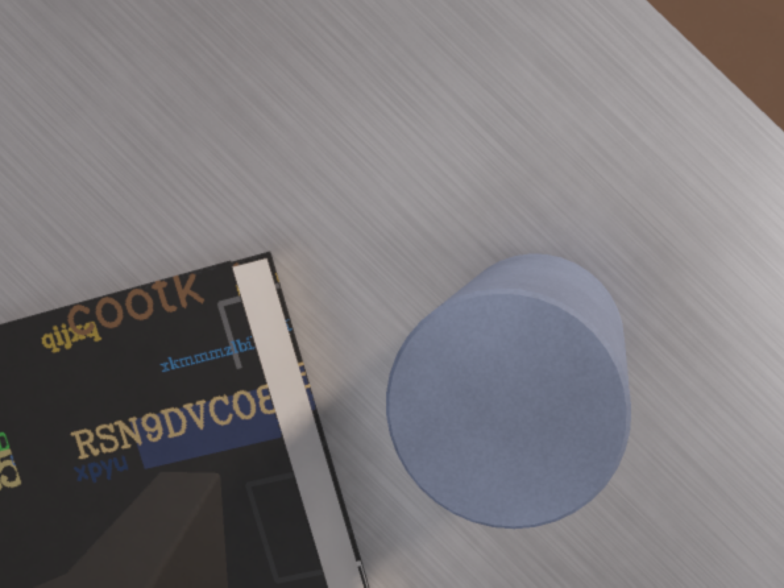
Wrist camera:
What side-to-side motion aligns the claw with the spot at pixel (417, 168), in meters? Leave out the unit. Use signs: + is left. 0.028
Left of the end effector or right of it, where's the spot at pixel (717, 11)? right
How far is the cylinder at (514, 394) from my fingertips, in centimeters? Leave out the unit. 6.3
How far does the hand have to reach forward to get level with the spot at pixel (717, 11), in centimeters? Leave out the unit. 14.3
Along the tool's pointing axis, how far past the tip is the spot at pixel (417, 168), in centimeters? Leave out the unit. 14.9
